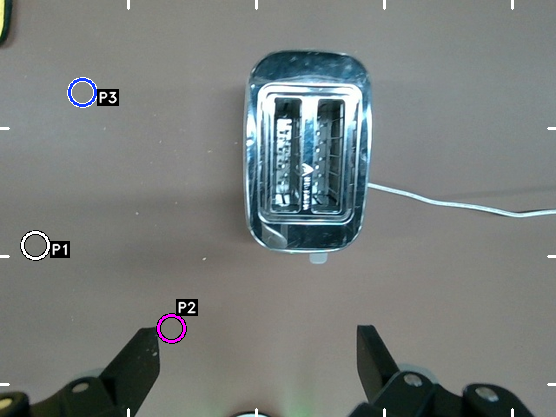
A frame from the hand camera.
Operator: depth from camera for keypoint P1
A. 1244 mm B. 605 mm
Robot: B.
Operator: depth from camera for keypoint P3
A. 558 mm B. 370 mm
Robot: A.
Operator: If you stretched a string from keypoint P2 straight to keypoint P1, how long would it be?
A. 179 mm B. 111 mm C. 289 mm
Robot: C.
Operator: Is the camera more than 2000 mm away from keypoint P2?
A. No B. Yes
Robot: A.
